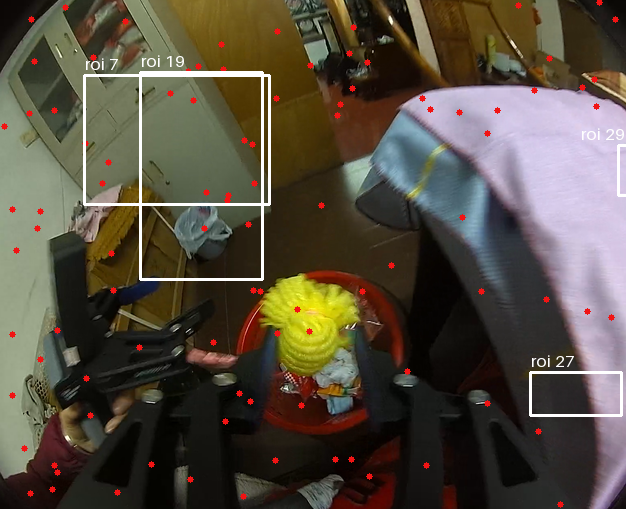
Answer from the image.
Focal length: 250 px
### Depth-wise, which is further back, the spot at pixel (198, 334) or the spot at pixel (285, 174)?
In terms of distance to the camera, between the spot at pixel (198, 334) and the spot at pixel (285, 174) the larger belongs to the spot at pixel (285, 174).

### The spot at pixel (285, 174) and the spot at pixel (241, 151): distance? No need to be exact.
Between the spot at pixel (285, 174) and the spot at pixel (241, 151), the distance is 491 millimeters.

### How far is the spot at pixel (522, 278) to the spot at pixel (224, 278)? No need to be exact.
Measured point to point, the spot at pixel (522, 278) and the spot at pixel (224, 278) are 1236 millimeters apart.

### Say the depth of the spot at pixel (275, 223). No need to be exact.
The range from the camera to the spot at pixel (275, 223) is 1344 millimeters.

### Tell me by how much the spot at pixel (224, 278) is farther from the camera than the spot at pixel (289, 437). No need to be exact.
Seen from the camera, the spot at pixel (224, 278) lies further off than the spot at pixel (289, 437) by about 521 millimeters.

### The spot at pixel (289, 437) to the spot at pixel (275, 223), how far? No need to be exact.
Going straight from the spot at pixel (289, 437) to the spot at pixel (275, 223) covers 1037 millimeters.

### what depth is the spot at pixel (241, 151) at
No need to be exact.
The camera depth at the spot at pixel (241, 151) is 1173 millimeters.

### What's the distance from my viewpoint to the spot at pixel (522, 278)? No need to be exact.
The distance from the camera to the spot at pixel (522, 278) is 90 millimeters.

